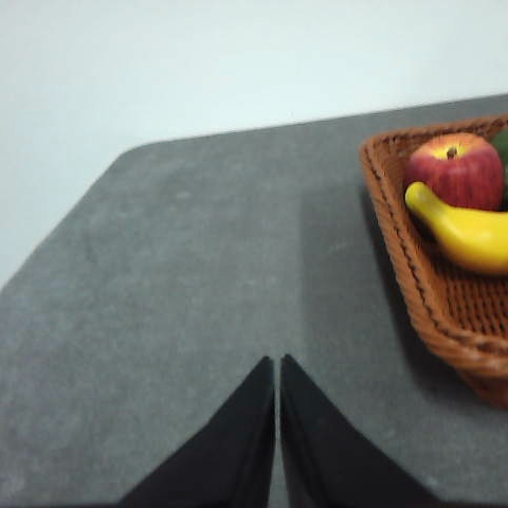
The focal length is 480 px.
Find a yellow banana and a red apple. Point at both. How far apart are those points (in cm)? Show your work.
Yellow banana: pixel (485, 242), depth ≈ 28.9 cm
Red apple: pixel (458, 164), depth ≈ 32.4 cm
Offset in the image plane ≈ 5.4 cm
Depth offset = 32.4 - 28.9 = 3.5 cm
Total distance = √(offset in the image plane² + depth offset²) = √(5.4² + 3.5²) = 6.4 cm
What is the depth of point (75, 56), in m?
0.654
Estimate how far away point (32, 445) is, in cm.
27.0
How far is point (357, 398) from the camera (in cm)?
26.6
